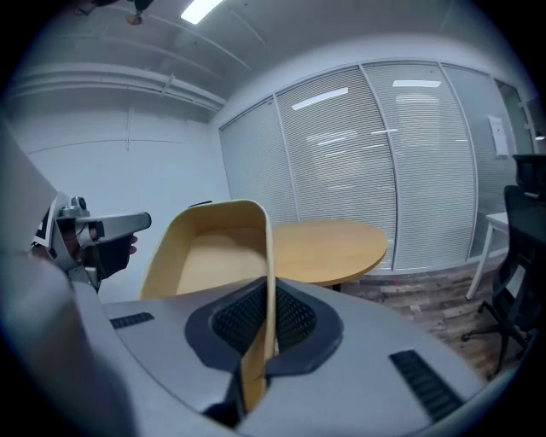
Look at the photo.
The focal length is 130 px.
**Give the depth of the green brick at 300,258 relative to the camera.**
Not in this picture

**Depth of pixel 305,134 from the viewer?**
Approximately 1.29 m

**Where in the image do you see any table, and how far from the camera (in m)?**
329,247, 0.67 m

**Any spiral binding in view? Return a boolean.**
False

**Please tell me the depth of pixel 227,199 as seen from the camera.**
Approximately 2.05 m

